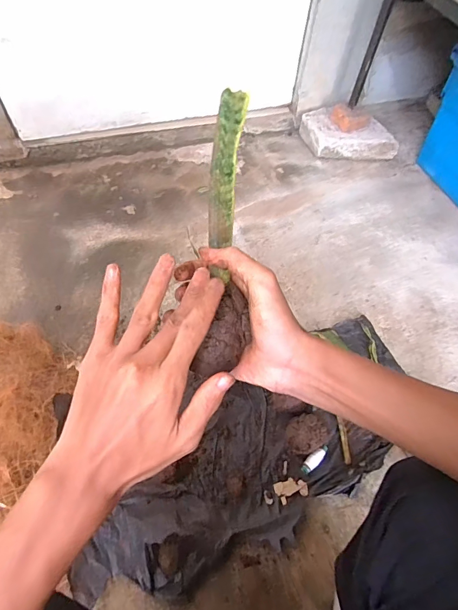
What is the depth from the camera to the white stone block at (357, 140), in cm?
111.9
